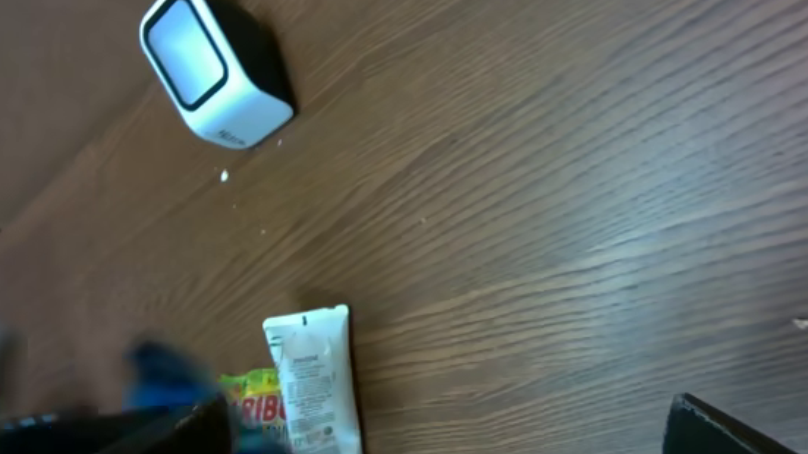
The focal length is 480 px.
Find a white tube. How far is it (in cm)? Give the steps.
Position in the image: (308, 336)
Opposite edges: (286, 414), (356, 407)
Apparent size = √((356 − 286)² + (414 − 407)²) = 70 px
Real size ≈ 5.8 cm
Depth = focal length × real size / apparent size = 480 × 5.8 / 70 = 39.8 cm
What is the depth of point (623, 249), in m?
0.309
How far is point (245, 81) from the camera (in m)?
0.402
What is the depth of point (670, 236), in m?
0.295
